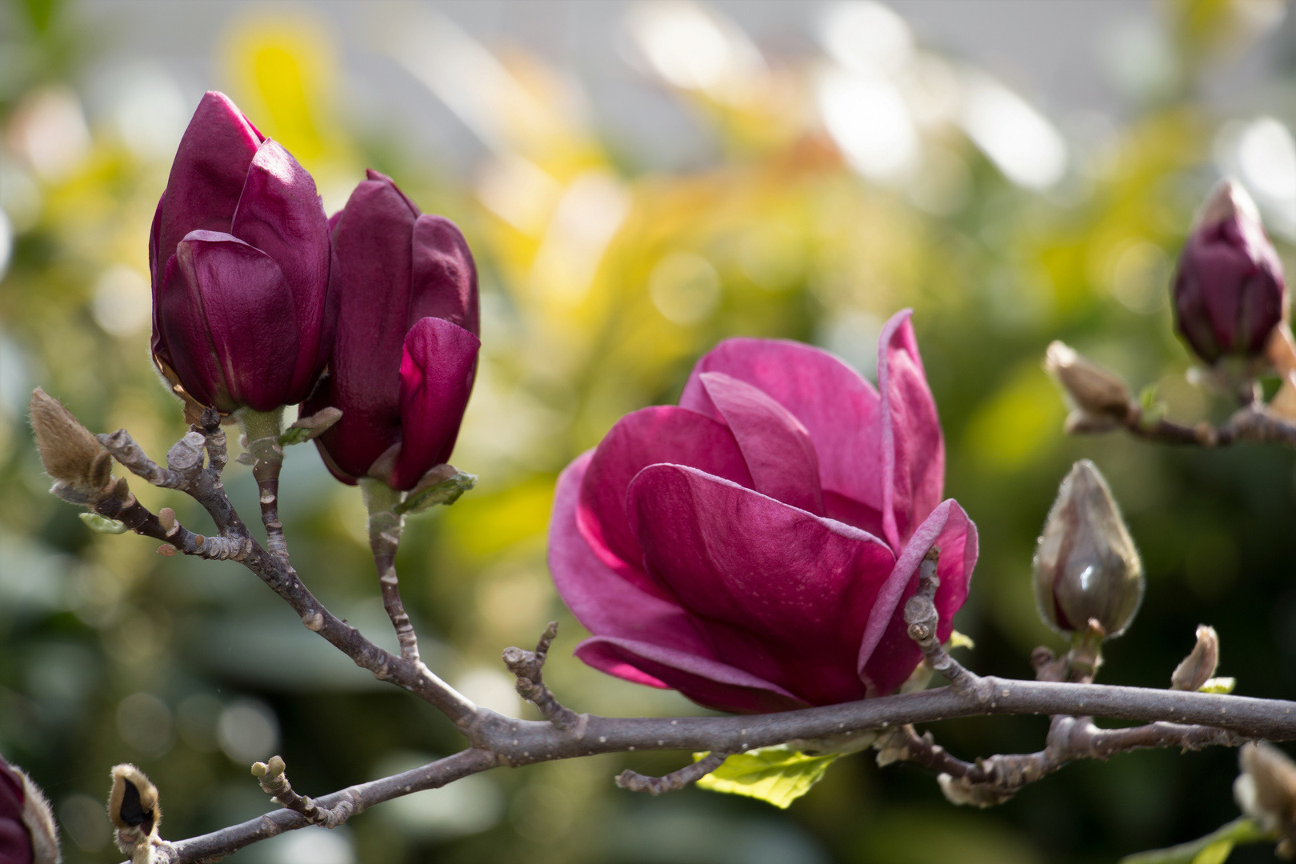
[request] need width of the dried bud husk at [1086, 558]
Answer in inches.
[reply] roughly 0.9 inches
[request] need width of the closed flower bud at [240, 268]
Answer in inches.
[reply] roughly 1.3 inches
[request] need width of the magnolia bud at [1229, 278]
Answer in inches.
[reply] roughly 1.0 inches
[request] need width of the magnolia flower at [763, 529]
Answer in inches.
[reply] roughly 3.1 inches
